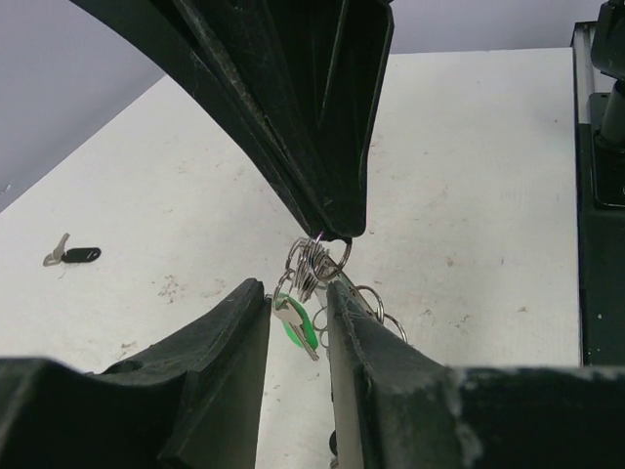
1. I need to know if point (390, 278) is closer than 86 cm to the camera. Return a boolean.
true
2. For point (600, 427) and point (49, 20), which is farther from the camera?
point (49, 20)
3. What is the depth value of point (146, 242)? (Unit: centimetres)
47.1
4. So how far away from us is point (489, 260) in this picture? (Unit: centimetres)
36.4
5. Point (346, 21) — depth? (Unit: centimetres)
13.3
